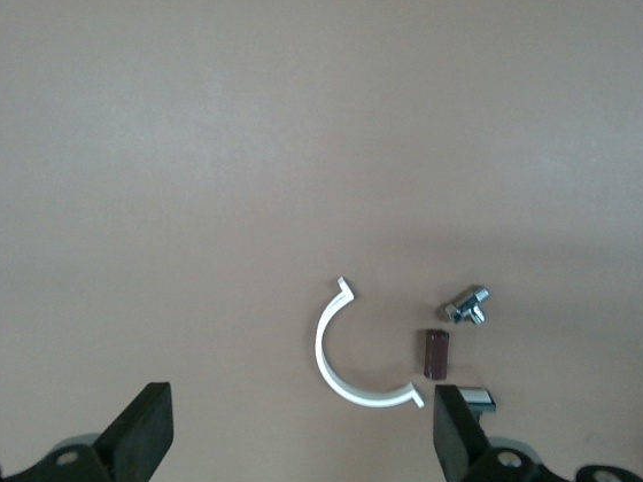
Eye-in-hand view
<question>Looking at this photo, what's the depth of the spot at (418,479)?</question>
<answer>Roughly 24.4 inches.</answer>
<question>How much distance separates the camera from the spot at (237,178)?</question>
<answer>Depth: 22.5 inches.</answer>
<question>From this vantage point, how far off is the spot at (641,245)?</question>
<answer>It's 22.4 inches away.</answer>
